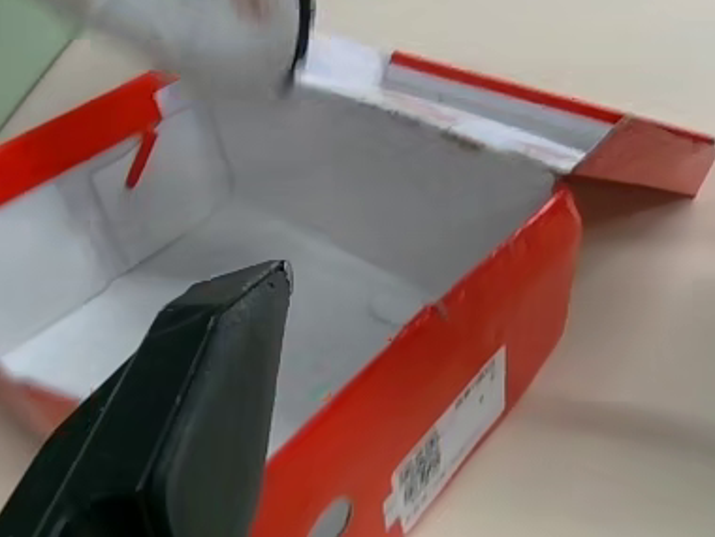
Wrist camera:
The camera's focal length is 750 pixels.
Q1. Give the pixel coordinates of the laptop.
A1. not found

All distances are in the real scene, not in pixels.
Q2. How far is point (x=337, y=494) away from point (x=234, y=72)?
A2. 13.1 centimetres

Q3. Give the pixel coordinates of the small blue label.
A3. not in this picture

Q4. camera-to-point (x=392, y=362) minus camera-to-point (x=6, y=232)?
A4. -11.9 centimetres

